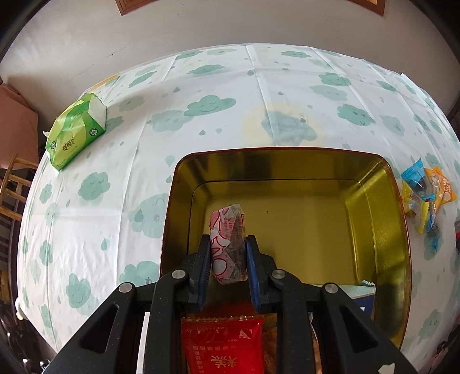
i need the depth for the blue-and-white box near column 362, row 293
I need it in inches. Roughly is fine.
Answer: 4 inches.
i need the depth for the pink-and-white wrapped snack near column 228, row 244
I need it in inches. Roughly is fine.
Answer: 4 inches.
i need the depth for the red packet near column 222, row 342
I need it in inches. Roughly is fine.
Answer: 3 inches.
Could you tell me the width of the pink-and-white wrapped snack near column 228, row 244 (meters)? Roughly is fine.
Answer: 0.02 meters.
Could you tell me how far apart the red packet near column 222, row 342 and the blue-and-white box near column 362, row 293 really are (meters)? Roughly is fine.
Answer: 0.11 meters.
